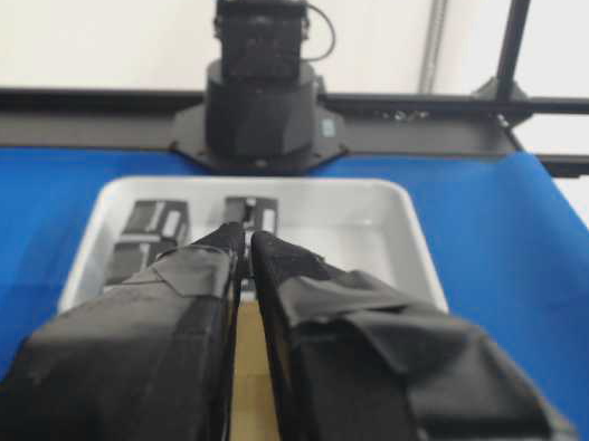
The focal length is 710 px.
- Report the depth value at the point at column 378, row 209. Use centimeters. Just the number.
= 68.3
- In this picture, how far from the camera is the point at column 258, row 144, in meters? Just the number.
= 0.723
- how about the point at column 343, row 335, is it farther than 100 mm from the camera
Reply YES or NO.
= NO.
